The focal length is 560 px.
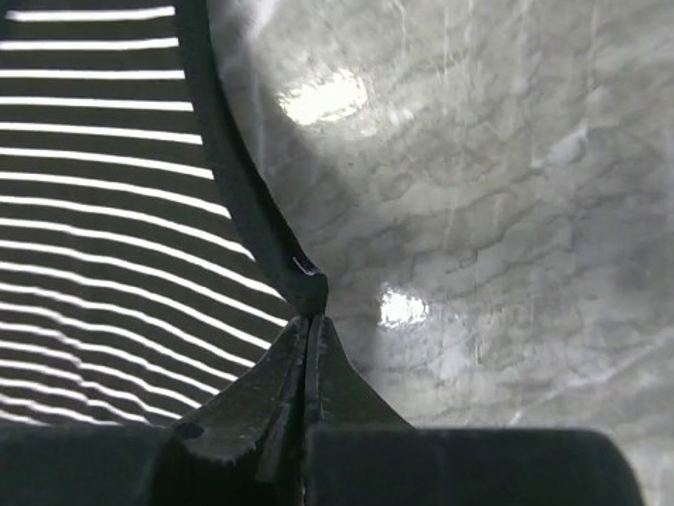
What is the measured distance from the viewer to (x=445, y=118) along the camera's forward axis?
166 millimetres

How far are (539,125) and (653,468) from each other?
11.8cm

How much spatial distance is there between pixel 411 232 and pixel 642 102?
0.07m

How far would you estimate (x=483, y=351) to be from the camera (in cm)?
18.3

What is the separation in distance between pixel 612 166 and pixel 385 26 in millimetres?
77

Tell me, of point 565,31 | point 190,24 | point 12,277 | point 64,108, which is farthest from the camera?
point 12,277

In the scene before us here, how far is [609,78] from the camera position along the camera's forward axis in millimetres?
151

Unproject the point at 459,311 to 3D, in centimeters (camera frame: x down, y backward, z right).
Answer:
(1.9, -18.2, 4.0)

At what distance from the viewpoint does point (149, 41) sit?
0.18 m

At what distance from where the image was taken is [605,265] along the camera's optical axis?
0.17 meters

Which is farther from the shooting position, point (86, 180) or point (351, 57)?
point (86, 180)

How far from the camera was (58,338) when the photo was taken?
0.23 meters

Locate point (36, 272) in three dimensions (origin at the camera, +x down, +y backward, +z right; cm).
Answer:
(0.8, -22.4, -12.3)

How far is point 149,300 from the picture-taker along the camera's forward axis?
0.21 metres

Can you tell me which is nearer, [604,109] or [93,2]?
[604,109]

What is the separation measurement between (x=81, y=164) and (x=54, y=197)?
2.0cm

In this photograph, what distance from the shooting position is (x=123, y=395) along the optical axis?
232 mm

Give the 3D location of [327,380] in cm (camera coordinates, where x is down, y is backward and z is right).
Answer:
(2.3, -9.8, -0.2)

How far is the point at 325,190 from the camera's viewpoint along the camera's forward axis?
0.598 ft

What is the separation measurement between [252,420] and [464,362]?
4.74 inches

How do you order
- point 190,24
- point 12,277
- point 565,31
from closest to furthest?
point 565,31 < point 190,24 < point 12,277

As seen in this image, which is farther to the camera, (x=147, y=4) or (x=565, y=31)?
(x=147, y=4)

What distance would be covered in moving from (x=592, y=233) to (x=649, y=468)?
3.23 inches
